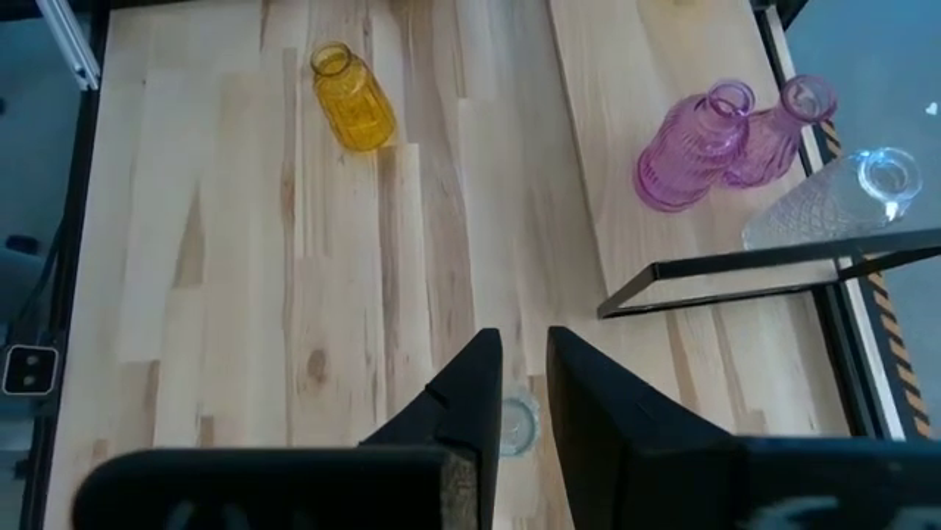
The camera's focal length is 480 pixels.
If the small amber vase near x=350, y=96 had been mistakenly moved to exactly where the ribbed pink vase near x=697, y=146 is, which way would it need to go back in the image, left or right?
left
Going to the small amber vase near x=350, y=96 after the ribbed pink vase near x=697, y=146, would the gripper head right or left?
left
